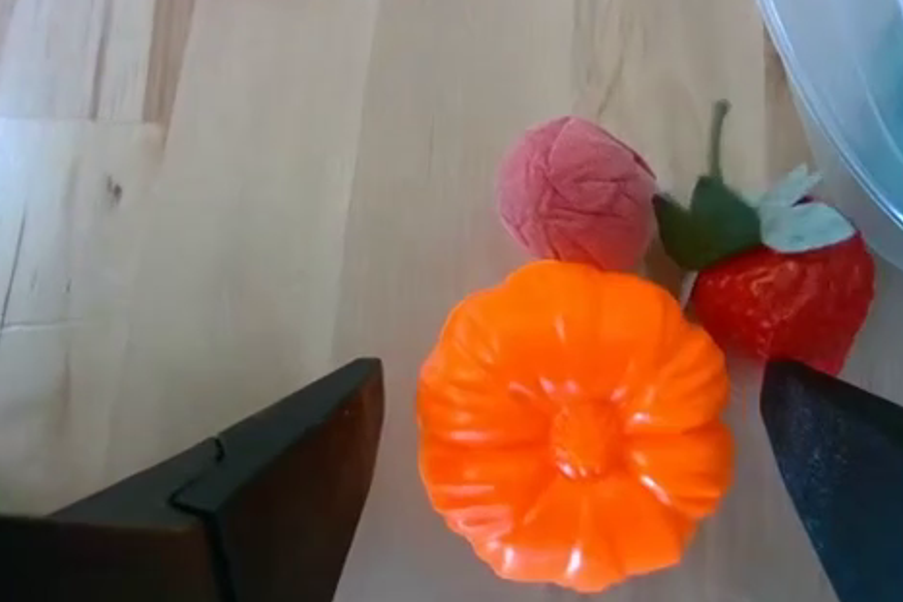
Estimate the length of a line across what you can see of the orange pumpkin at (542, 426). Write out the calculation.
Real span ≈ 4.6 cm
Endpoints: (421, 426), (725, 426)
Apparent span = 725 − 421 = 304 px
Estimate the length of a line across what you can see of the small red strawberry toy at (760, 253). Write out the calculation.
Real span ≈ 4.1 cm
Endpoints: (692, 197), (855, 332)
Apparent span = √((855 − 692)² + (332 − 197)²) = 212 px
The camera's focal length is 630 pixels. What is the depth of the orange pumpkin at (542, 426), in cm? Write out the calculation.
Distance = focal length × real span ÷ apparent span = 630 × 4.6 ÷ 304 = 9.5 cm
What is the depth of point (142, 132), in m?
0.138
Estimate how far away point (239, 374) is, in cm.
12.6
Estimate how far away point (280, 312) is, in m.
0.128
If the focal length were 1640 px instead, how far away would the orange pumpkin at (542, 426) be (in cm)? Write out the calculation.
Distance = focal length × real span ÷ apparent span = 1640 × 4.6 ÷ 304 = 24.8 cm
